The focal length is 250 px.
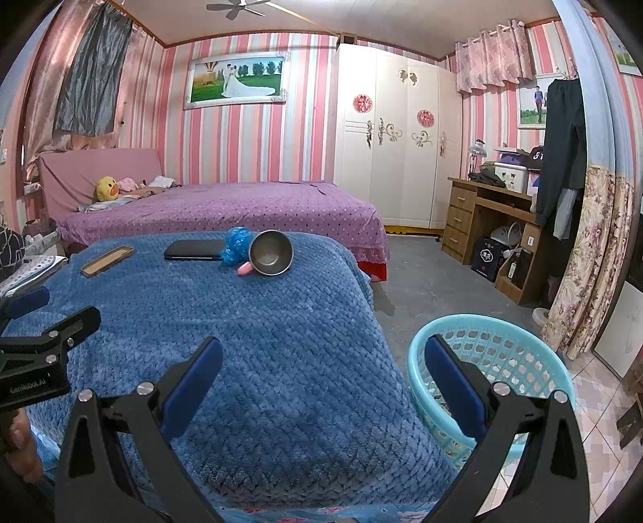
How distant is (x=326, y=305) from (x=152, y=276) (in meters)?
0.339

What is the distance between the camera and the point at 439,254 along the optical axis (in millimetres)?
2177

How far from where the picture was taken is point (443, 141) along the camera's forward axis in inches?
94.03

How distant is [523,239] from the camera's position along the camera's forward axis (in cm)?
128.0

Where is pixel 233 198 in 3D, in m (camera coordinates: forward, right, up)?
(1.358, -0.521, 0.385)

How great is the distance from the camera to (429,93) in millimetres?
2156

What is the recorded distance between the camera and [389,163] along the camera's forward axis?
2434 millimetres

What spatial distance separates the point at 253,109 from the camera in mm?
2535

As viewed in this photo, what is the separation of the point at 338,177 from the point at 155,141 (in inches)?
97.86

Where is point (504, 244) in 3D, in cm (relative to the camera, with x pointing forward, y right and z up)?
(158.6, 146.0, 15.7)

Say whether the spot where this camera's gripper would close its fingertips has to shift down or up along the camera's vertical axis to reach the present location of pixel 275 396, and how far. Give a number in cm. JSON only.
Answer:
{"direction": "down", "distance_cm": 8.8}

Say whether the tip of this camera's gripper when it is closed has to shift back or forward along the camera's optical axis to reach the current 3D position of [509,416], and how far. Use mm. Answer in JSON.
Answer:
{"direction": "back", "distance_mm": 82}

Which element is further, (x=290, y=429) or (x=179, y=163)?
(x=179, y=163)

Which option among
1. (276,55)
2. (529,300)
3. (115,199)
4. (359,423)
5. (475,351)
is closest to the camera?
(359,423)

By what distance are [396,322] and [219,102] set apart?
3086mm

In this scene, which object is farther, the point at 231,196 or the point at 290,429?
the point at 231,196

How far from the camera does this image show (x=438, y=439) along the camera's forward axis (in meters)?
0.172

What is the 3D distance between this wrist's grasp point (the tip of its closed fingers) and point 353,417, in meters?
0.121

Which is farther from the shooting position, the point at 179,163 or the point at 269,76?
the point at 179,163

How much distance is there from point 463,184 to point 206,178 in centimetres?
291.0

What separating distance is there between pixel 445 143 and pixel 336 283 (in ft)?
9.308

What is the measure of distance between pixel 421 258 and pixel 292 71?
2.680 m

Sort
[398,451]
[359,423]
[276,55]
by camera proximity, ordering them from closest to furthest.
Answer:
[398,451] < [359,423] < [276,55]

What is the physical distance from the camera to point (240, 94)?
2.415 meters

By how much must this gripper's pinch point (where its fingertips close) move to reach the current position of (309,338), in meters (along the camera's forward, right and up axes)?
(0.151, -0.015, -0.051)

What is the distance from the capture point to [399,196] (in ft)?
8.483

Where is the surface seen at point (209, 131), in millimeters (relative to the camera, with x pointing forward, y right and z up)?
(2553, -1400, 1653)
